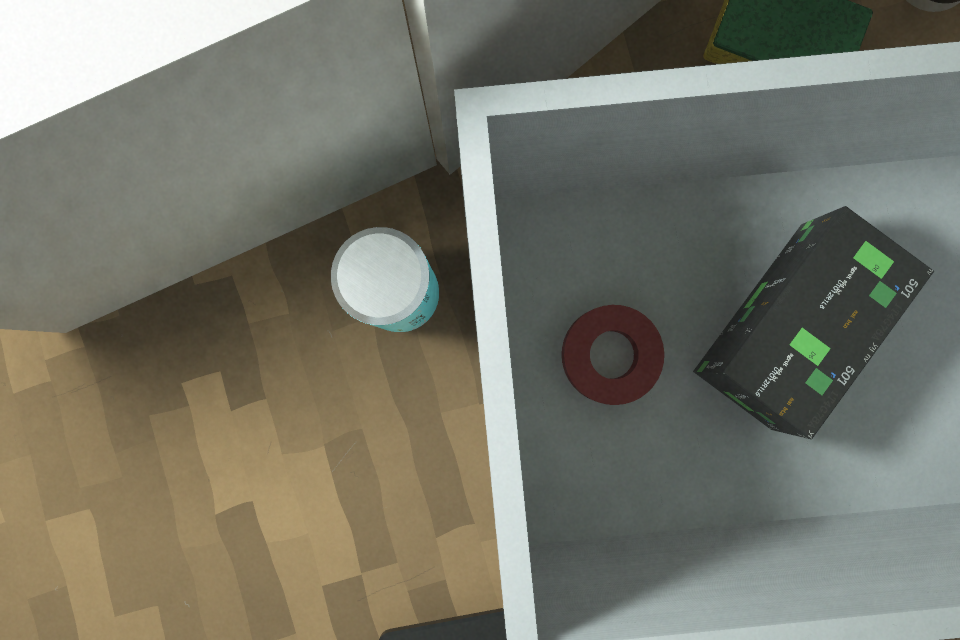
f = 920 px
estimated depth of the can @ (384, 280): 48.9 centimeters
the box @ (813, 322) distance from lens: 54.3 centimeters
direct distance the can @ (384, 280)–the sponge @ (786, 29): 32.1 centimeters
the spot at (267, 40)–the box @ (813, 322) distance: 36.5 centimeters
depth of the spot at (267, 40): 32.2 centimeters
